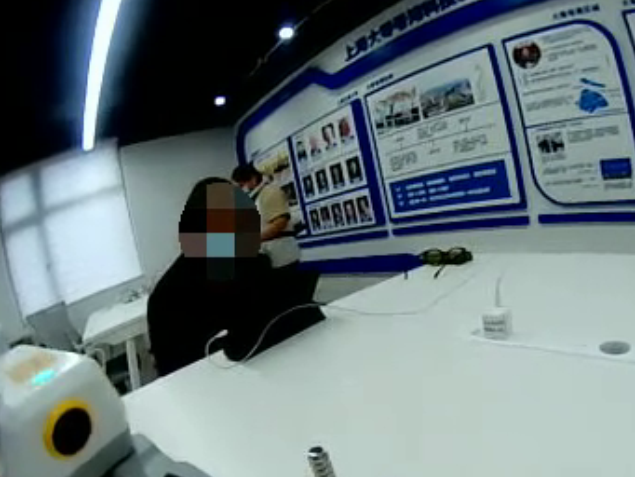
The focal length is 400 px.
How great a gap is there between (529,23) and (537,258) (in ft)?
5.67

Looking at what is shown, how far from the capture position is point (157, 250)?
467.3 cm

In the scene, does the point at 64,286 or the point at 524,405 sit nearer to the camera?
the point at 524,405

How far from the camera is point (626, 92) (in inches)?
57.99

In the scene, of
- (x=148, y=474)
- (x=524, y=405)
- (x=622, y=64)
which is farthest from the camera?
(x=622, y=64)

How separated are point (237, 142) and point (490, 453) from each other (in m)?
5.27

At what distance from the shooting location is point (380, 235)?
329.3 centimetres

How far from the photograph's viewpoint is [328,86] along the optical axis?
342.1 cm

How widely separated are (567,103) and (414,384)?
6.765 feet

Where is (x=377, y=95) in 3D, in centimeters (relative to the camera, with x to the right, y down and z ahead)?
(41.6, -114.6, 295.6)

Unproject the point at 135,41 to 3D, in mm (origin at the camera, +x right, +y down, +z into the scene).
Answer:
(-1751, -1888, 3030)

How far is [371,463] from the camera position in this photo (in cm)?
30.0

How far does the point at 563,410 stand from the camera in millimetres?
283

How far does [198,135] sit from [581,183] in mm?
4604

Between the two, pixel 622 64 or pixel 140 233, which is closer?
pixel 622 64

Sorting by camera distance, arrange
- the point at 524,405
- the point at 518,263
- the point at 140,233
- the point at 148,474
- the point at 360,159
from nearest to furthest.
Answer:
the point at 148,474
the point at 524,405
the point at 518,263
the point at 360,159
the point at 140,233

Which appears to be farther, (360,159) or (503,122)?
(360,159)

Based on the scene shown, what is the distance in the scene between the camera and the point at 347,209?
3.57 metres

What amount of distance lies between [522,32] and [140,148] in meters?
4.42

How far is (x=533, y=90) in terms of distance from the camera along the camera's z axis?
1.93 metres

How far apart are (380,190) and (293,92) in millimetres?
1553

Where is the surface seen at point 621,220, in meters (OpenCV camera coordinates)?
(1.590, -0.188, 1.650)

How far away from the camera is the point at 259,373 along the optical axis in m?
0.61
